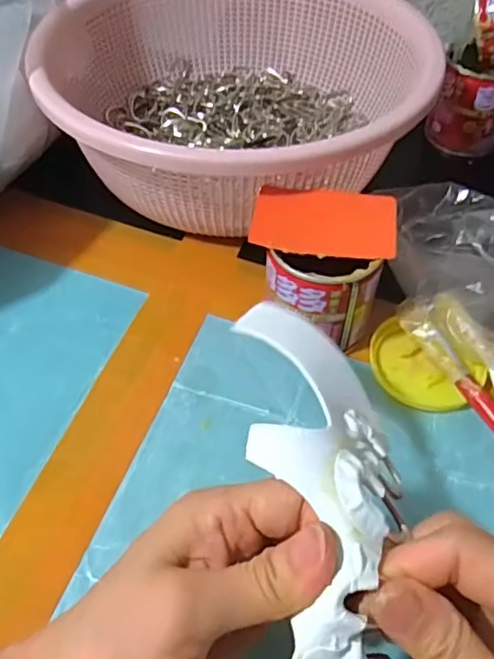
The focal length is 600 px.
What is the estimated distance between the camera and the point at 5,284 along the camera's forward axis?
15.38 inches

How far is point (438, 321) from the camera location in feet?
1.181

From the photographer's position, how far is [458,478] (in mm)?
318

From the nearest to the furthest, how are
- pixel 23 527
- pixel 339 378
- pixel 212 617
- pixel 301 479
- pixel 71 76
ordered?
pixel 212 617 < pixel 301 479 < pixel 339 378 < pixel 23 527 < pixel 71 76

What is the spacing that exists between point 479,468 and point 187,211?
24.9 cm

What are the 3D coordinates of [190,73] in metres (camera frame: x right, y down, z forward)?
(-0.052, -0.235, 0.544)

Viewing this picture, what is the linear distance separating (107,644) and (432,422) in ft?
0.711

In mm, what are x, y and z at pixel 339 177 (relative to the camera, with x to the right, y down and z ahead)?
(70, -114, 448)

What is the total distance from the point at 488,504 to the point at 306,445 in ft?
0.464

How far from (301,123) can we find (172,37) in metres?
0.142

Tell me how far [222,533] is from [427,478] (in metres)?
0.144

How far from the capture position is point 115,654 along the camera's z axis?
18.8cm

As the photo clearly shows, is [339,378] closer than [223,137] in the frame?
Yes

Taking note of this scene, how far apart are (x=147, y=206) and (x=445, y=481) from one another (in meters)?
0.262

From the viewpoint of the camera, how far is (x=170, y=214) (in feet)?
1.393

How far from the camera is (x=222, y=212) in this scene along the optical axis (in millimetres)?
425

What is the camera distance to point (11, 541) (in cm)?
29.5

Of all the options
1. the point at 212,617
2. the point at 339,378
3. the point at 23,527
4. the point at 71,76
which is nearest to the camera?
the point at 212,617

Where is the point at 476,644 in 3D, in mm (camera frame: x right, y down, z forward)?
(73, 100, 195)

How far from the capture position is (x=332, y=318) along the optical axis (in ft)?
1.093

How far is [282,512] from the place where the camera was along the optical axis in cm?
21.9

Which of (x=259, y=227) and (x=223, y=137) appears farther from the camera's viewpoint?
(x=223, y=137)

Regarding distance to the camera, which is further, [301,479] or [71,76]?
[71,76]
